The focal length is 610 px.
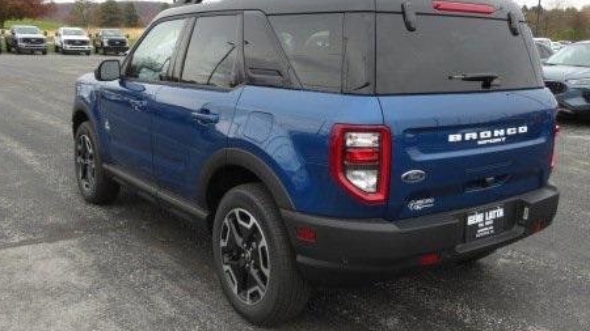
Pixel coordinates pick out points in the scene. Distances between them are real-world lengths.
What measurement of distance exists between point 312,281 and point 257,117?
902 millimetres

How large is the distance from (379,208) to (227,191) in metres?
1.14

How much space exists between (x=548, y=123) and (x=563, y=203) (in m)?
2.78

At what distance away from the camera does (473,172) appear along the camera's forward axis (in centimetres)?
308

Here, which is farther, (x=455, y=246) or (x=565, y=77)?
(x=565, y=77)

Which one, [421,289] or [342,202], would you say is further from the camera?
[421,289]

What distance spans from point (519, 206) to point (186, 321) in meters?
1.97

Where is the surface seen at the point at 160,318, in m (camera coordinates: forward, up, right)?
(3.50, -0.87, -0.76)

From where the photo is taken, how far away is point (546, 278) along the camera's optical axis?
4.13 m

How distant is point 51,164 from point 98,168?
2326mm

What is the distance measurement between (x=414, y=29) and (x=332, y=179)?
87 centimetres

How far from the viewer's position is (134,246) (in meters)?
4.65

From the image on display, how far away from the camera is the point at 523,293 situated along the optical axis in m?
3.88

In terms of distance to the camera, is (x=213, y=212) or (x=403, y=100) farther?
(x=213, y=212)

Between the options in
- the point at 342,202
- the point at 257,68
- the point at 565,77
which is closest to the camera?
the point at 342,202

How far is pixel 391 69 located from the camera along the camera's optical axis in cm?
290

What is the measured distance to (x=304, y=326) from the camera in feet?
11.3

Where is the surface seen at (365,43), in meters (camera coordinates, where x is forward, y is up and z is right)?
(2.89, 0.58, 0.33)

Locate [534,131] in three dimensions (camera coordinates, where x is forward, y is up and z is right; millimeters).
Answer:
(3418, 193, 1355)

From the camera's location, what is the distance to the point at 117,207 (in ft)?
18.5

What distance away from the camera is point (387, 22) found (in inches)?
116

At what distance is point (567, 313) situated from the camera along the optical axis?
11.8 ft

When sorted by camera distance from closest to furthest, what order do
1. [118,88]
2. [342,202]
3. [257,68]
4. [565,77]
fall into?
[342,202] → [257,68] → [118,88] → [565,77]
